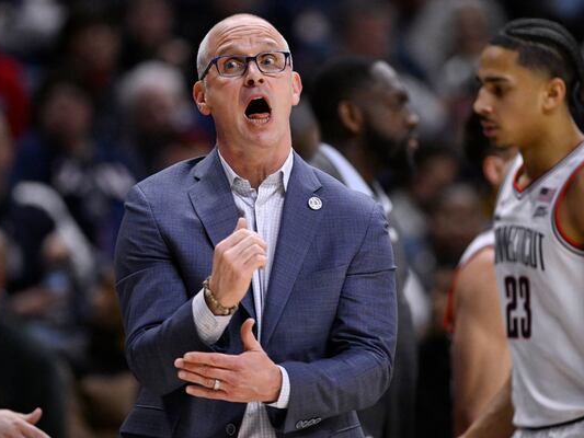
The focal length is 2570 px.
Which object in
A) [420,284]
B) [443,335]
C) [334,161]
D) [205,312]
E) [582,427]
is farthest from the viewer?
[420,284]

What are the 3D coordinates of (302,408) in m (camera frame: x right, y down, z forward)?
(0.03, 0.52, 7.05)

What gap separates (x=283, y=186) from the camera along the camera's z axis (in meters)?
7.72

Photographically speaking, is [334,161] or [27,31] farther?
[27,31]

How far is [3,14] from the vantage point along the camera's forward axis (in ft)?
71.0

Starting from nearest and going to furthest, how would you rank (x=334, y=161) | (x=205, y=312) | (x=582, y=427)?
1. (x=205, y=312)
2. (x=582, y=427)
3. (x=334, y=161)

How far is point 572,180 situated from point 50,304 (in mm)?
7233

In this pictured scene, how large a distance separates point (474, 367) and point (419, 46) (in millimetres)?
14276

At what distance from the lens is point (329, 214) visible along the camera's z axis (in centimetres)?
761

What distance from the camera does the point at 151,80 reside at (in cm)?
1965

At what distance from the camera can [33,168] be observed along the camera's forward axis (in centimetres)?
1756

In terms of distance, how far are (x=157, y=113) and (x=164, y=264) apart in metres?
12.2

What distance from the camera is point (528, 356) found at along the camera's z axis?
9.53 m

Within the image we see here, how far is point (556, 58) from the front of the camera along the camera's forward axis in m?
9.53

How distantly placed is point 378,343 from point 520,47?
2459mm

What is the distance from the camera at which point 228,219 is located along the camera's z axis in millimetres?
7523

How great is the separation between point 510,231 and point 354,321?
7.82 ft

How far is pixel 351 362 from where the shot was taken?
7.23 m

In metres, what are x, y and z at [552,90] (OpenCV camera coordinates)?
(0.96, -0.47, 9.46)

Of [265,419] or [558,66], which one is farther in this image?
[558,66]

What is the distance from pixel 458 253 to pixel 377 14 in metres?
5.05

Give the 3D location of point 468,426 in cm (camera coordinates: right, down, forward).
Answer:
(76, 89, 1107)

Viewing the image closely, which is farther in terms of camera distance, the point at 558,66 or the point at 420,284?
the point at 420,284
